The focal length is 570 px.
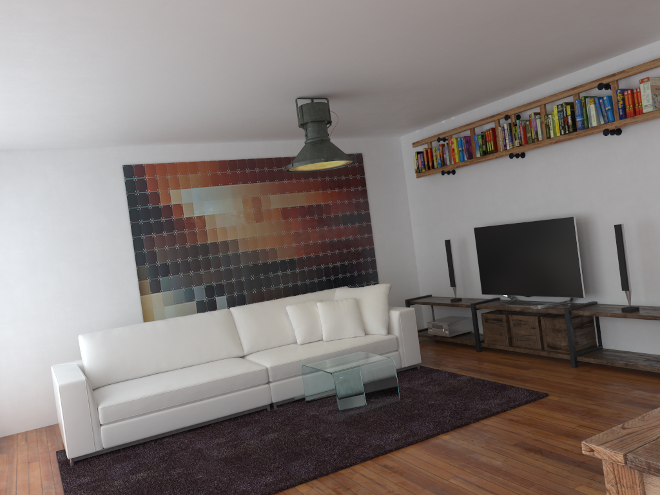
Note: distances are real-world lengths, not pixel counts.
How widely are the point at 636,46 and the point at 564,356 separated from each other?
2.57m

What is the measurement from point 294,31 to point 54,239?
3.36 meters

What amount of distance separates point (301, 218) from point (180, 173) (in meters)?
1.43

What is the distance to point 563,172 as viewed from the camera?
5148mm

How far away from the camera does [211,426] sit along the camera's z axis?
14.6ft

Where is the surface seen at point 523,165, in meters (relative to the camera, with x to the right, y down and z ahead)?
(1.87, -0.79, 5.54)

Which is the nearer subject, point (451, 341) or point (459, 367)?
point (459, 367)

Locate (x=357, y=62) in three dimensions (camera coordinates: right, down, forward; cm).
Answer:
(18, -125, 384)

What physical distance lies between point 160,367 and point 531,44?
379 cm

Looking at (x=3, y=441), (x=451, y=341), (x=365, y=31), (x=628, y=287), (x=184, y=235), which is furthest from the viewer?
(x=451, y=341)

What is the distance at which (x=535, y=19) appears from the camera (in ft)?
11.3

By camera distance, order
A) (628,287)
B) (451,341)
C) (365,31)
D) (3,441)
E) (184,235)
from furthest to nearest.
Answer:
(451,341) → (184,235) → (3,441) → (628,287) → (365,31)

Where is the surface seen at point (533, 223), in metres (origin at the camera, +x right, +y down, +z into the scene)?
(1.88, -0.22, 5.27)

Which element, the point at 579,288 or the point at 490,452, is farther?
the point at 579,288

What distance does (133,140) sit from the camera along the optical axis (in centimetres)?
540

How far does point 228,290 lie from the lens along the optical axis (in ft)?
19.8

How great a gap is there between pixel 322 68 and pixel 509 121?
2512 millimetres

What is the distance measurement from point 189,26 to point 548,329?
3964mm

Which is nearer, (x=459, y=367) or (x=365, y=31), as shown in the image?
(x=365, y=31)

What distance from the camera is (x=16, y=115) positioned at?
13.3ft

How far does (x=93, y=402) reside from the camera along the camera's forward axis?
4.04m

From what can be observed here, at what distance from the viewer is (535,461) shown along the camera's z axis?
3.12 m

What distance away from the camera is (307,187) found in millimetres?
6518
